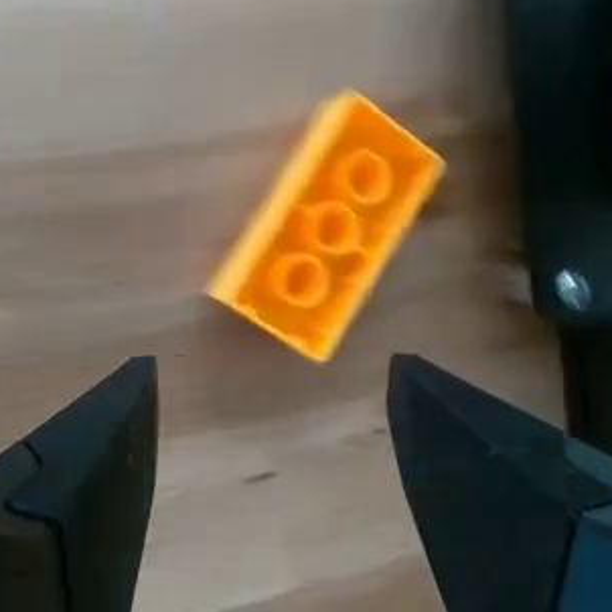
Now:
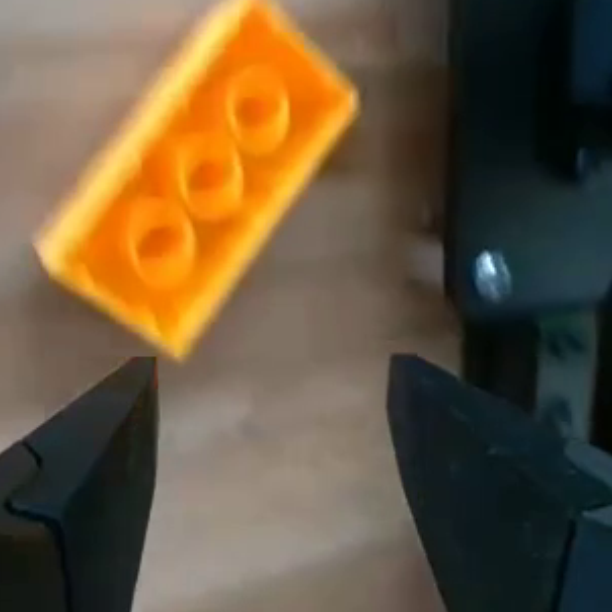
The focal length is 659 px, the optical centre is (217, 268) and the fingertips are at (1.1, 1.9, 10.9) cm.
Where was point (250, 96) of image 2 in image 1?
[358, 169]
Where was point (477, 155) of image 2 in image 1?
[546, 193]
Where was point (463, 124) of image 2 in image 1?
[533, 172]
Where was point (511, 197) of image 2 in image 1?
[583, 224]
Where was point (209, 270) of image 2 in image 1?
[341, 298]
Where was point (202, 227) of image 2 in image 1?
[332, 265]
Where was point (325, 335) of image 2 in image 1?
[440, 347]
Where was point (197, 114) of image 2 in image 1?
[320, 185]
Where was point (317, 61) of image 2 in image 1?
[406, 141]
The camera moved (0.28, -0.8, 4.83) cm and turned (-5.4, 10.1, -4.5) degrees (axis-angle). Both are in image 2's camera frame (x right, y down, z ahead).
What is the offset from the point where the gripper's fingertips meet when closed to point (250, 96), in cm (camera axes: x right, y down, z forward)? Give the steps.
In image 1: (358, 169)
Lens distortion: small
Without the rotation = (358, 169) rotated by (5.4, -10.1, 4.5) degrees = (251, 114)
Disparity in y = 114 - 96 = 18 px
Pixels from centre = 114 - 268 = -154 px
Depth = (focal length * move down - pixels from centre * move ahead) / disparity = (659 * (-0.8) - (-154) * 4.83) / 18 = (-527.2 - (-743.82)) / 18 = 216.62 / 18 = 12.0 cm
Right of the camera = (x - centre x) * depth / focal length = (250 - 217) * 12.0 / 659 = 0.6 cm
Down from the camera = (y - centre y) * depth / focal length = (96 - 268) * 12.0 / 659 = -3.1 cm
From the fingertips = (right, down, depth) - fingertips = (0.6, -3.1, 12.0) - (1.1, 1.9, 10.9) = (-0.5, -5.0, 1.1) cm
If I closed now, would that point be between the fingertips? no
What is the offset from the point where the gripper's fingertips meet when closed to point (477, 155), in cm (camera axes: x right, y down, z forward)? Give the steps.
In image 1: (546, 193)
Lens distortion: small
Without the rotation = (546, 193) rotated by (5.4, -10.1, 4.5) degrees = (421, 157)
Disparity in x = 421 - 477 = -56 px
Pixels from centre = 421 - 217 = 204 px
Depth = (focal length * move right - pixels from centre * move ahead) / disparity = (659 * 0.28 - 204 * 4.83) / (-56) = (184.52 - 985.32) / (-56) = -800.8 / (-56) = 14.3 cm
Right of the camera = (x - centre x) * depth / focal length = (477 - 217) * 14.3 / 659 = 5.6 cm
Down from the camera = (y - centre y) * depth / focal length = (155 - 268) * 14.3 / 659 = -2.5 cm
From the fingertips = (right, down, depth) - fingertips = (5.6, -2.5, 14.3) - (1.1, 1.9, 10.9) = (4.5, -4.4, 3.4) cm
If I closed now, would that point be between the fingertips? no
